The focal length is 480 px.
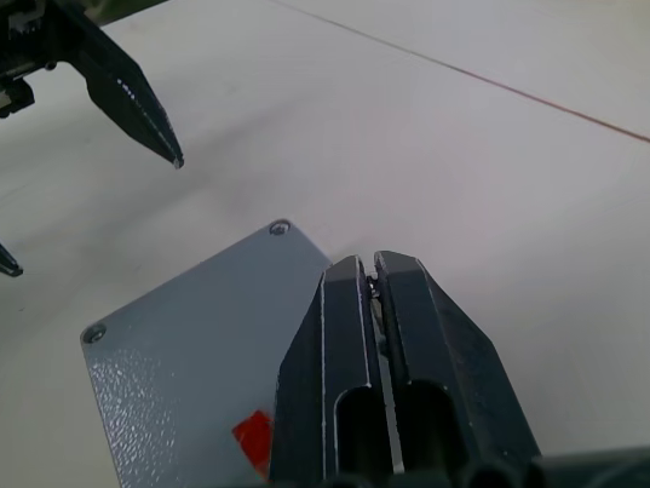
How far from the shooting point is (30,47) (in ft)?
0.596

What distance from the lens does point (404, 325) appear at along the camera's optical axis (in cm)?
7.1

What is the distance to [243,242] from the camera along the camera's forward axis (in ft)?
0.501

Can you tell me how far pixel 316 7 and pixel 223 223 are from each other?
1.022 ft

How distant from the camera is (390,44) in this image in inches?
14.89

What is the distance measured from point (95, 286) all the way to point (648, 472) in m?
0.238

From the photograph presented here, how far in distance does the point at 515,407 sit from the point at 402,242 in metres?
0.156

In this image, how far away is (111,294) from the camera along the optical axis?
230 mm

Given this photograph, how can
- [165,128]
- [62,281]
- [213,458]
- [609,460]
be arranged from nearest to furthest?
[609,460] < [213,458] < [165,128] < [62,281]

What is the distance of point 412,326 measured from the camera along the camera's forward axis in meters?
0.071

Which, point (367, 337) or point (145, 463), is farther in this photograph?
point (145, 463)

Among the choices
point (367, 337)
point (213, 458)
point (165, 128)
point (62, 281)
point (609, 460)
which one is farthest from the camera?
point (62, 281)

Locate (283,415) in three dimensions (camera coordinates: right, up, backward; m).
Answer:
(-0.006, -0.023, -0.064)

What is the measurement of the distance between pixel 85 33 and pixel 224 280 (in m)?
0.115

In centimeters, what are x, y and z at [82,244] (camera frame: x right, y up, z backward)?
(-13.2, 0.0, -26.1)

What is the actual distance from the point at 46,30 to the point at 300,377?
0.602 ft

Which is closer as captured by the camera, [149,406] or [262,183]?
[149,406]

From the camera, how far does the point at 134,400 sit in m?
0.111

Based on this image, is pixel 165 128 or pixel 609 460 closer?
pixel 609 460

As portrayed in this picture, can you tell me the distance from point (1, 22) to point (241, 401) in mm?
161

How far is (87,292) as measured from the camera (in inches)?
9.18

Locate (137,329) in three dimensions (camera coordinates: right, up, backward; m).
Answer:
(-0.050, -0.023, -0.127)

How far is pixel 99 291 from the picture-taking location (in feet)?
0.764
